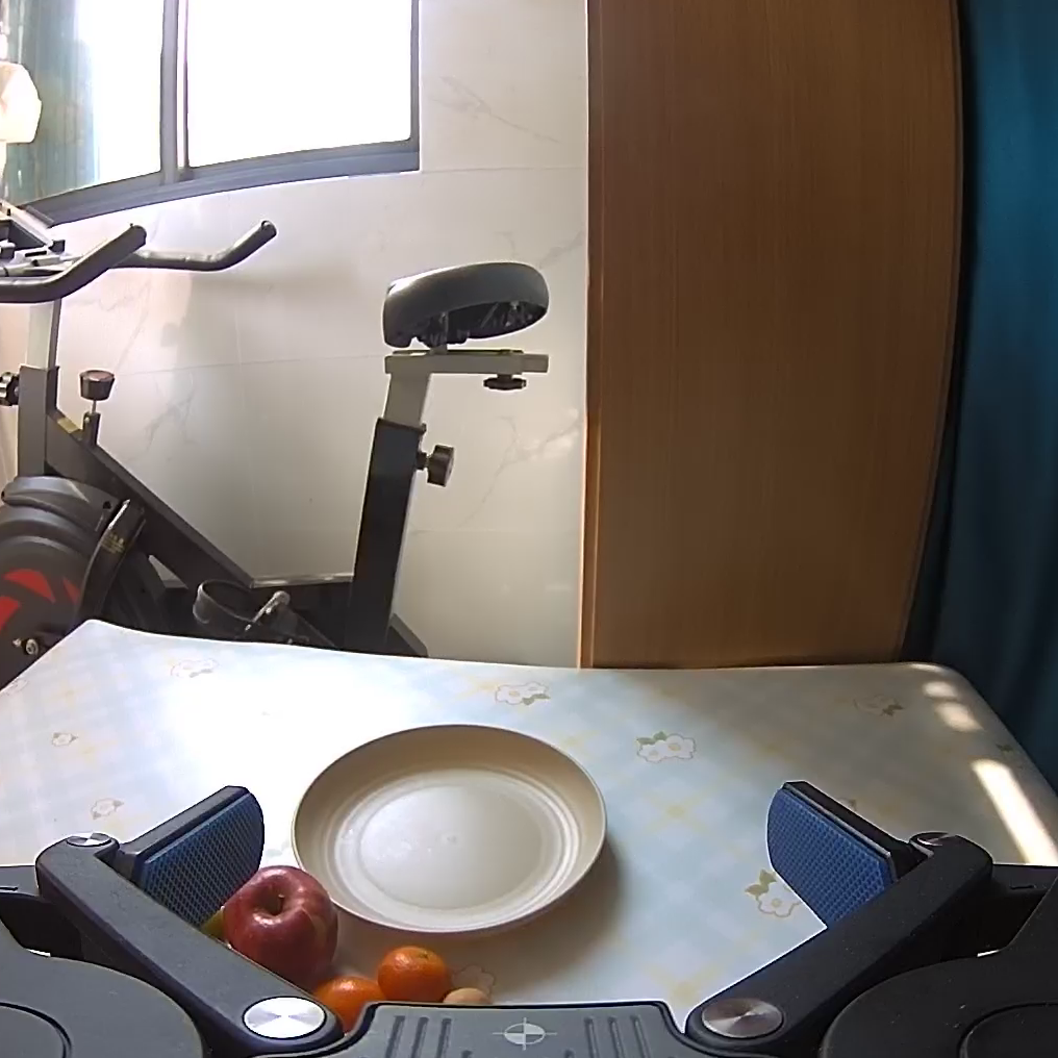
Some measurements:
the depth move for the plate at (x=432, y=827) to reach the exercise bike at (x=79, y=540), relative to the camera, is farther
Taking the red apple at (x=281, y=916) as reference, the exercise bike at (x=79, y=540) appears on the left side in the photo.
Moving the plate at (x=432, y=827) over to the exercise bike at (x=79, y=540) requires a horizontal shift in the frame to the left.
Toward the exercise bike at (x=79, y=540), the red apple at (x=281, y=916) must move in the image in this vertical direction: up.
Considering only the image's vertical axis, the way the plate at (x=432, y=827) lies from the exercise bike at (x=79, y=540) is down.
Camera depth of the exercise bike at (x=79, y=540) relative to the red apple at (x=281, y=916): farther.
